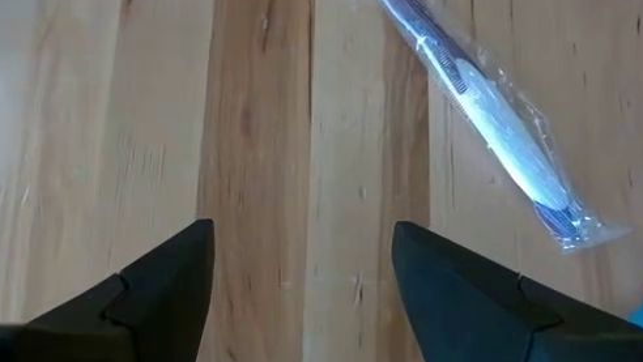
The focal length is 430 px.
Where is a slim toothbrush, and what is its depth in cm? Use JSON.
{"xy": [494, 119], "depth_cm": 14.5}
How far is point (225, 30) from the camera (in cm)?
18.0
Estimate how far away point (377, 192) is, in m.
0.16
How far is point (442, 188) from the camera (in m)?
0.15
